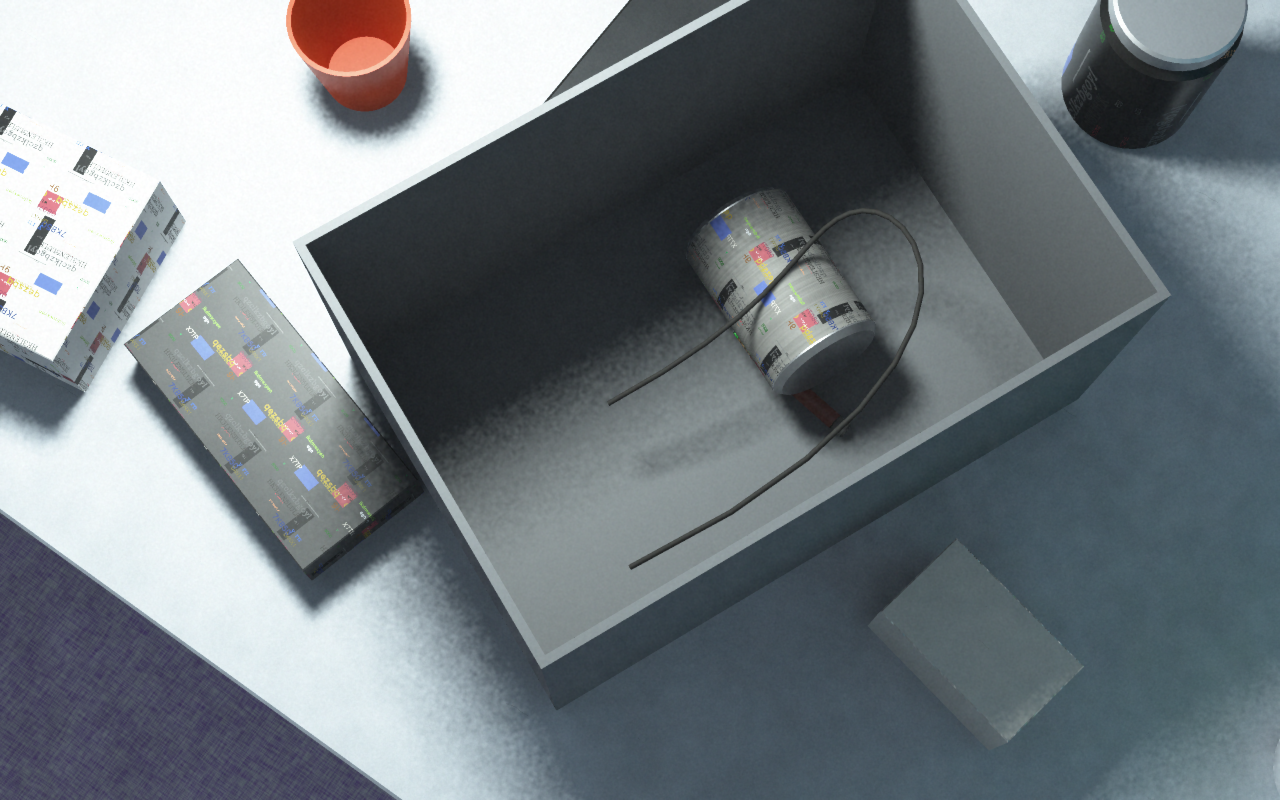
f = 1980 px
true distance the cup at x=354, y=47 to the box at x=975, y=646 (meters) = 0.56
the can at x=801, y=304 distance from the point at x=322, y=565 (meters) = 0.33
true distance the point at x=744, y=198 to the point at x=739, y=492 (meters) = 0.18
